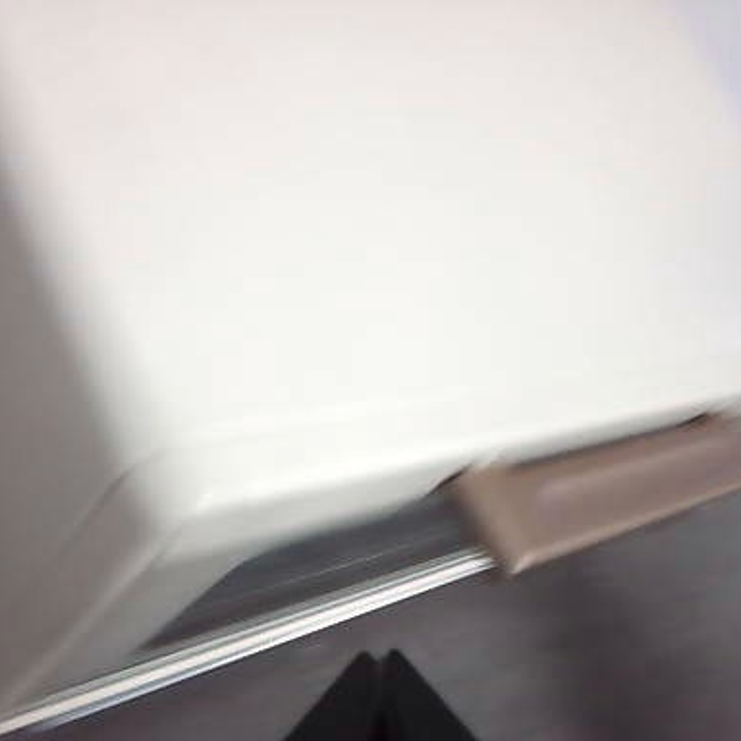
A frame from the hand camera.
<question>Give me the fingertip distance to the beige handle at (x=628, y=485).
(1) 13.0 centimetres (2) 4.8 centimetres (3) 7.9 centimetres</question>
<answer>(1) 13.0 centimetres</answer>
